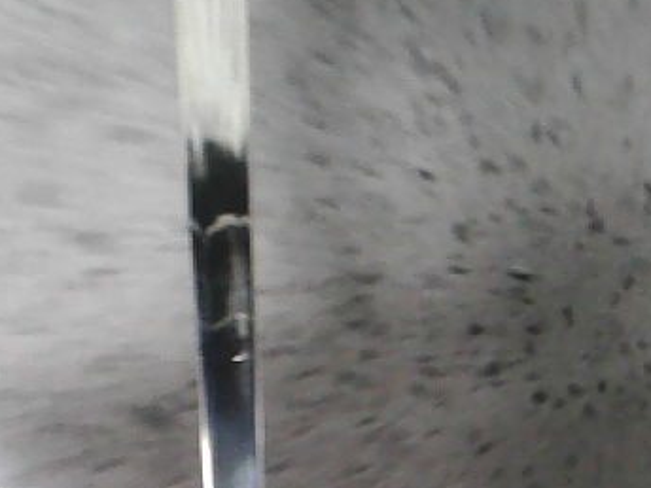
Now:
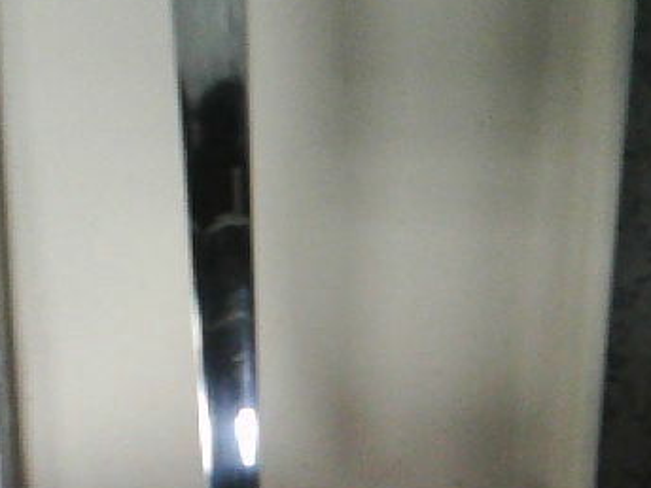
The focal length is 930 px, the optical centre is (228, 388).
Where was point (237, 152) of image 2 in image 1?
moved
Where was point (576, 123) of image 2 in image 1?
out of view
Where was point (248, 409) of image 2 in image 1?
moved
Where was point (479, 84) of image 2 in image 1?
out of view
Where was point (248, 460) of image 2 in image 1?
moved
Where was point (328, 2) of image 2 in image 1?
out of view
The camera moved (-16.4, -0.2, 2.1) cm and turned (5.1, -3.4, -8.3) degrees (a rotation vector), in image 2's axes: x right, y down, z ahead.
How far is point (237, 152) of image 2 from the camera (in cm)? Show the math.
In image 1: it moved, so can't triangulate
Depth by eye ≈ 9.6 cm
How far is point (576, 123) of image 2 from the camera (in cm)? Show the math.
In image 1: out of view, so can't triangulate
Depth by eye ≈ 13.3 cm
